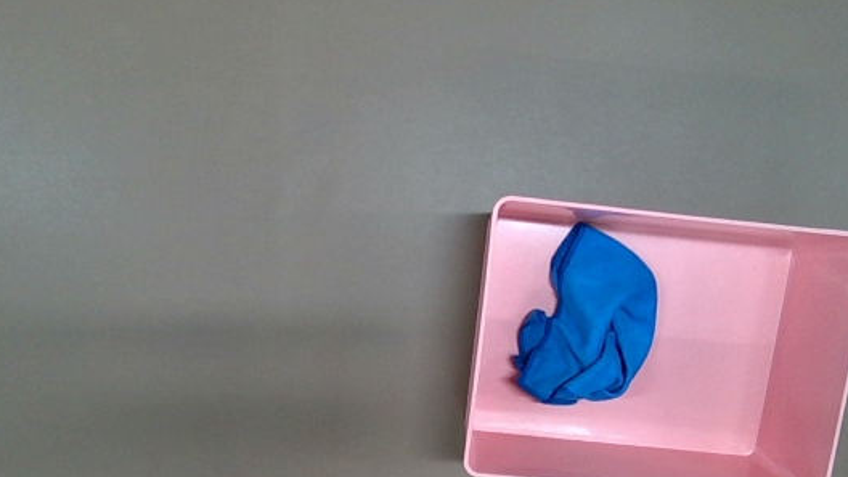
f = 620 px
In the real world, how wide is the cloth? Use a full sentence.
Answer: The cloth is approximately 99 mm in width.
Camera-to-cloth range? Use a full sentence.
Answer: The cloth sits 581 mm from the camera.
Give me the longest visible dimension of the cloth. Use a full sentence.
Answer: The estimate for the length of the cloth is 166 mm.
